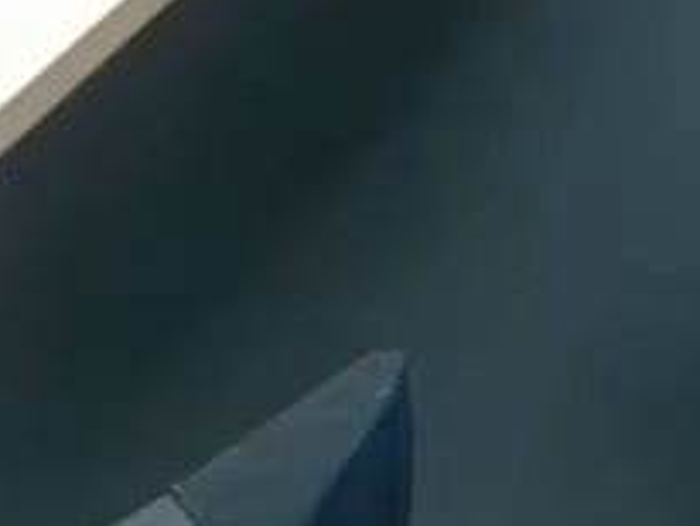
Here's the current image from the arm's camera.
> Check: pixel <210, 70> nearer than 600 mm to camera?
yes
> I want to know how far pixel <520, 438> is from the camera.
About 342 mm.
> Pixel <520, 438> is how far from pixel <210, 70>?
The distance is about 174 mm.
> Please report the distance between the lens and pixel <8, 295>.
The depth is 370 mm.
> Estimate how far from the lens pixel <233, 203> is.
That's 383 mm.
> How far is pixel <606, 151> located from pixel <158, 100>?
That's roughly 160 mm.
